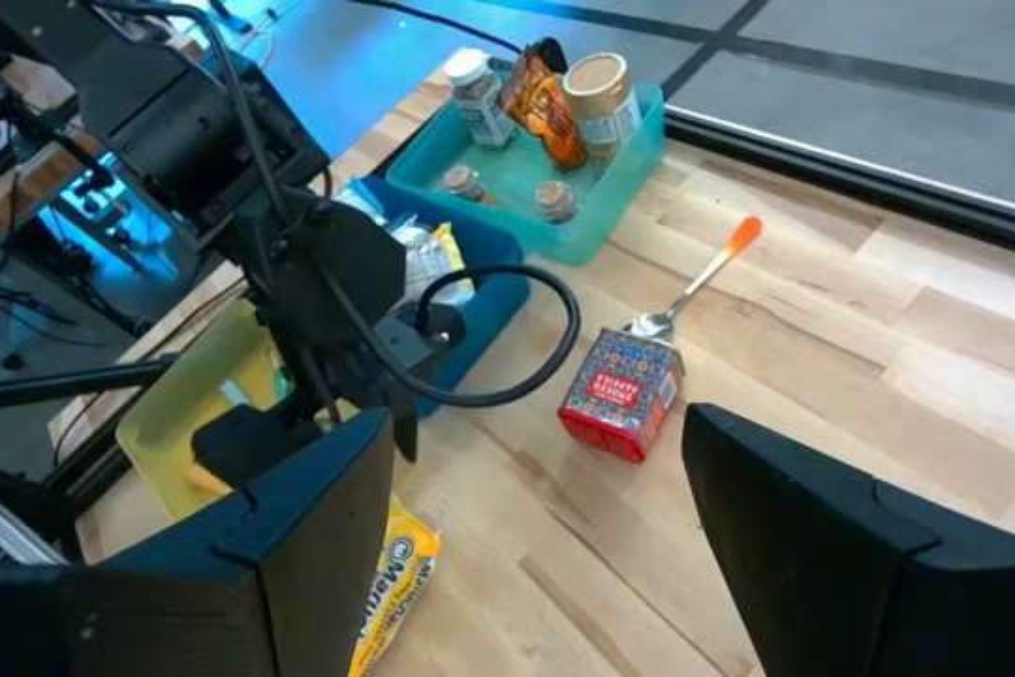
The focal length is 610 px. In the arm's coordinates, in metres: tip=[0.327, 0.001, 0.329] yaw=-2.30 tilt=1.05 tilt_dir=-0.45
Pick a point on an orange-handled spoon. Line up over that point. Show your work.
Orange-handled spoon: pixel (653, 326)
Spot straight below the gripper: (764, 673)
Offset right in the picture ~ -0.026 m
Offset up in the picture ~ 0.251 m
Picture right, in the arm's axes = (cos(yaw), sin(yaw)) = (cos(-2.30), sin(-2.30)) = (-0.666, -0.746)
Picture up, in the arm's axes = (-sin(yaw), cos(yaw)) = (0.746, -0.666)
Move = offset right * picture right + offset up * picture up = -0.026 * (-0.666, -0.746) + 0.251 * (0.746, -0.666) = (0.205, -0.148) m
New position = tip + move = (0.327, 0.001) + (0.205, -0.148) = (0.532, -0.147) m
Distance to move = sqrt(0.205**2 + (-0.148)**2) = 0.253 m
Lined up before the move (within 0.02 m)? 0.253 >= 0.02, so no
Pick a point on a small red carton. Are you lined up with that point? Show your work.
Small red carton: pixel (619, 401)
Spot straight below the gripper: (764, 673)
Offset right in the picture ~ -0.053 m
Offset up in the picture ~ 0.170 m
Picture right, in the arm's axes = (cos(yaw), sin(yaw)) = (cos(-2.30), sin(-2.30)) = (-0.666, -0.746)
Picture up, in the arm's axes = (-sin(yaw), cos(yaw)) = (0.746, -0.666)
Move = offset right * picture right + offset up * picture up = -0.053 * (-0.666, -0.746) + 0.170 * (0.746, -0.666) = (0.162, -0.074) m
New position = tip + move = (0.327, 0.001) + (0.162, -0.074) = (0.489, -0.073) m
Distance to move = sqrt(0.162**2 + (-0.074)**2) = 0.178 m
Lined up (within 0.02 m)? 0.178 >= 0.02, so no
